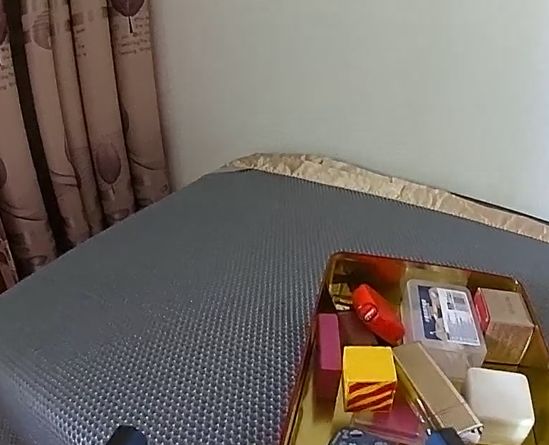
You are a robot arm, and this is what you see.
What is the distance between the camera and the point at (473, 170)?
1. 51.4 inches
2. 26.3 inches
2
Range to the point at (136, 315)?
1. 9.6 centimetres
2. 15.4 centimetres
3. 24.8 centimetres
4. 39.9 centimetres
4
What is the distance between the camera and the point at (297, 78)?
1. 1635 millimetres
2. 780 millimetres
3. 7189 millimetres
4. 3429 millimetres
2
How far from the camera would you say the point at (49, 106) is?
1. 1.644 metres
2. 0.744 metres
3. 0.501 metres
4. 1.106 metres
2
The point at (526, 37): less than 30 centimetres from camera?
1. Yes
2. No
2
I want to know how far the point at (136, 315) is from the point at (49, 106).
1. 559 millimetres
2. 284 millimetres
1
